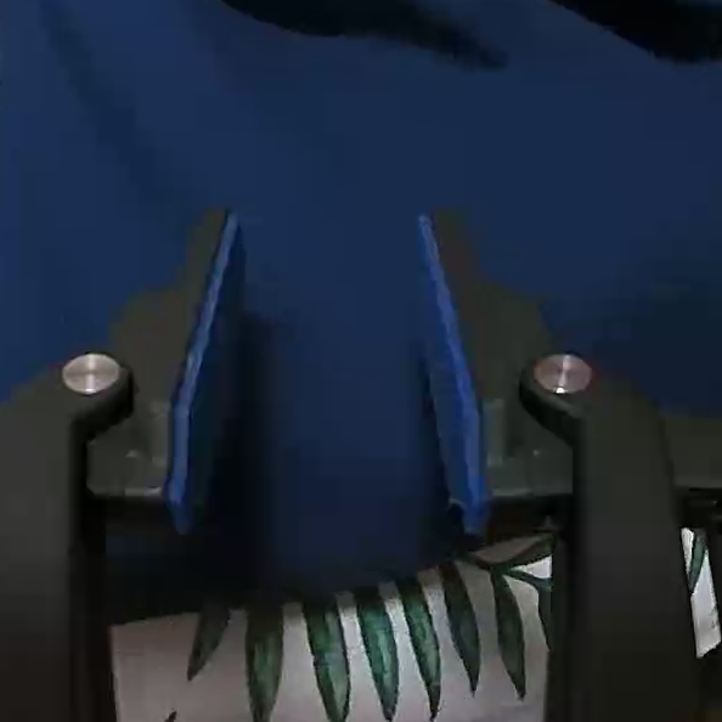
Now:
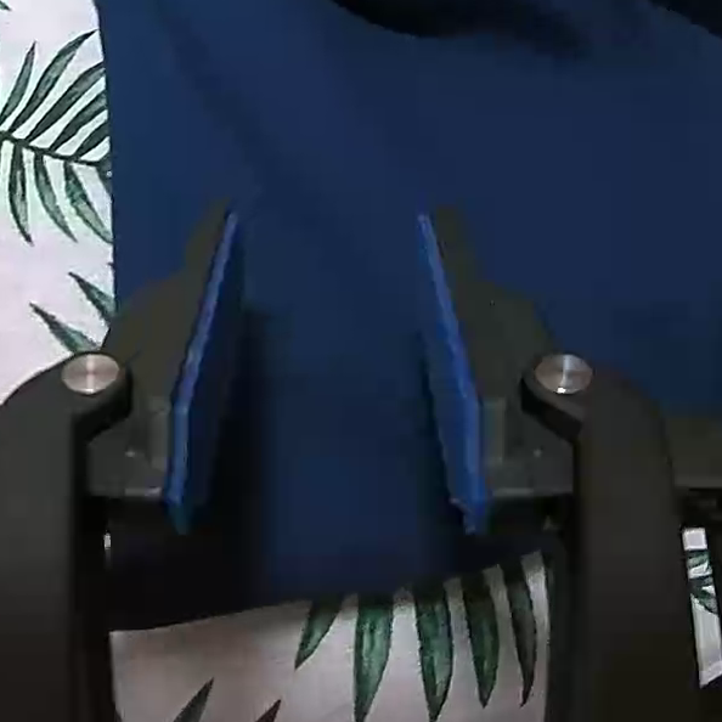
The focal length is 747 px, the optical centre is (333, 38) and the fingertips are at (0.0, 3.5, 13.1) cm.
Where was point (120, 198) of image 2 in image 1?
out of view
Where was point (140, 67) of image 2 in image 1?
[35, 80]
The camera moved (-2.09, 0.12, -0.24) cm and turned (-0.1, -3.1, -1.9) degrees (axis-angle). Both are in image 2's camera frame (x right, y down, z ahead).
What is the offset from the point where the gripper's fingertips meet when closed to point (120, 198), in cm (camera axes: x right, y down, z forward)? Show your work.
Match in image 1: out of view, so can't triangulate
Depth ≈ 16.3 cm
Right of the camera ≈ -4.9 cm
Down from the camera ≈ 3.7 cm
Offset = (right, down, depth) − fingertips = (-4.9, 3.7, 16.3) − (0.0, 3.5, 13.1) = (-4.9, 0.2, 3.2) cm
Is that point where the fingertips would close? no
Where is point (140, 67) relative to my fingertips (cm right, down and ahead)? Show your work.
Match in image 1: (35, 80)
Lens distortion: too large to triangulate
Depth ≈ 19.3 cm
Right of the camera = (x − centre x) × depth / focal length = (140 − 333) × 19.3 / 747 = -5.0 cm
Down from the camera = (y − centre y) × depth / focal length = (67 − 38) × 19.3 / 747 = 0.7 cm
Offset = (right, down, depth) − fingertips = (-5.0, 0.7, 19.3) − (0.0, 3.5, 13.1) = (-5.0, -2.8, 6.2) cm
Is that point where the fingertips would close? no
